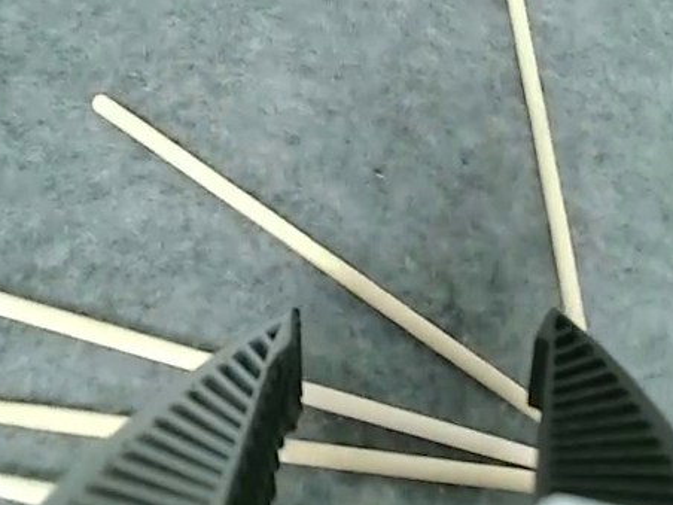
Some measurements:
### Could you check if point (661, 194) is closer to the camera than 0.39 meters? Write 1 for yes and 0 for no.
1

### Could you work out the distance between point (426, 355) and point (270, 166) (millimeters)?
Approx. 77 millimeters.

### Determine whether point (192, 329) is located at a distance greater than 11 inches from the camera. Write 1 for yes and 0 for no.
0

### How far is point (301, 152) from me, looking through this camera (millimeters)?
Approx. 218 millimeters.

